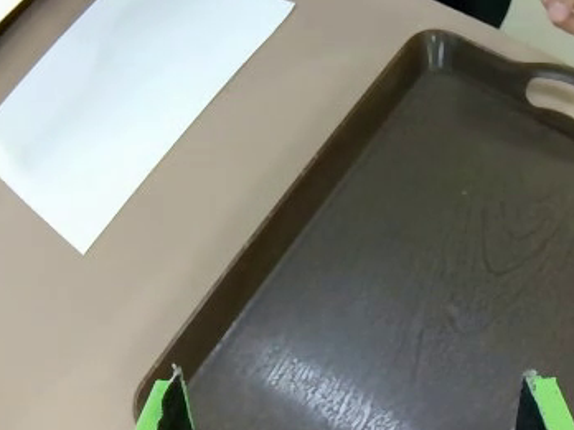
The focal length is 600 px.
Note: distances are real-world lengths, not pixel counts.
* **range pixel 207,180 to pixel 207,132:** 1.8 inches
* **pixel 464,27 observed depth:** 19.4 inches
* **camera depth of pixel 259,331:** 16.4 inches
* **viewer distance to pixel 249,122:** 19.5 inches
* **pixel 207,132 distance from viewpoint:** 19.7 inches
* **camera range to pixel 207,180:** 19.0 inches
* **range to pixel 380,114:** 18.0 inches
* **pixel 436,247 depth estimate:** 16.4 inches
